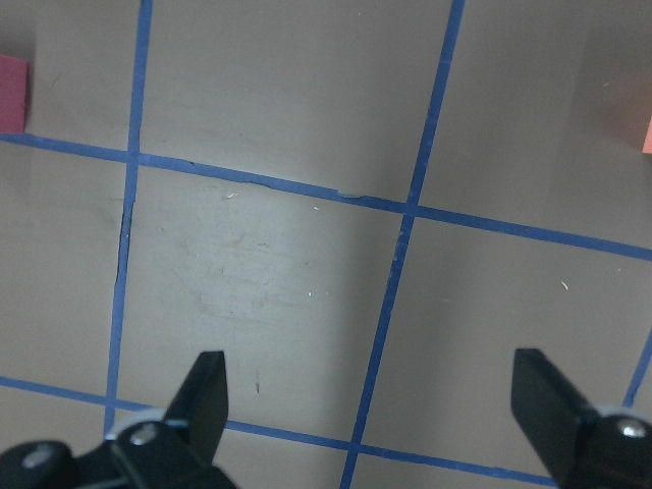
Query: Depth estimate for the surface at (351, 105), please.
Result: Approx. 38.6cm
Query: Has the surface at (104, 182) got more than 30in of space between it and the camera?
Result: No
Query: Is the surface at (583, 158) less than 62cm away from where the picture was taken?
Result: Yes
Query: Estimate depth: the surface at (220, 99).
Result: Approx. 38.8cm
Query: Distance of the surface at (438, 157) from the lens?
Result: Approx. 39.4cm
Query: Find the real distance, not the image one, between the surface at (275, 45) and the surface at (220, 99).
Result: Approx. 6.2cm
